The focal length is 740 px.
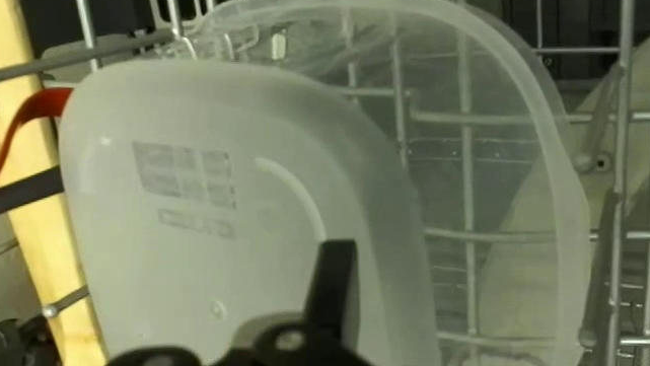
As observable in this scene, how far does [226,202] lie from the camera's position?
0.204 metres

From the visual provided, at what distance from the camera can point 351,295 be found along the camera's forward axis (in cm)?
13.6

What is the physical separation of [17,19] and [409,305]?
0.743 ft

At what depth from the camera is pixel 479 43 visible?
21.2 cm

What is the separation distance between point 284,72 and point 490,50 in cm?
6.1

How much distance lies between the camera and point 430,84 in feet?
0.730

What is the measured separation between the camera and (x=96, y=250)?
0.808ft

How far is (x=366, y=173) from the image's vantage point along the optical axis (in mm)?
177

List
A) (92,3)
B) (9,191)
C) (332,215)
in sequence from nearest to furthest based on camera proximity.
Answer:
(332,215), (9,191), (92,3)

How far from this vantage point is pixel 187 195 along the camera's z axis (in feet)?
0.698

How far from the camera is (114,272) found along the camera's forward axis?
0.805 ft

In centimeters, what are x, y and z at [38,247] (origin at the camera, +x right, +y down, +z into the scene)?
(-13.4, 3.1, 37.3)

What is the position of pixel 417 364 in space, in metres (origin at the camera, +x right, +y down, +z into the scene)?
(0.024, 0.047, 0.189)

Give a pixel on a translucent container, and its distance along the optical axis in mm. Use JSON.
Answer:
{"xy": [224, 185], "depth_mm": 202}

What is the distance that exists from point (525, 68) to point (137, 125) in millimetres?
110

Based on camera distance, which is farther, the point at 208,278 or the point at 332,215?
the point at 208,278

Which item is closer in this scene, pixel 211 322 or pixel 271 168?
pixel 271 168

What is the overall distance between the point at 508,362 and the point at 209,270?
3.91 inches
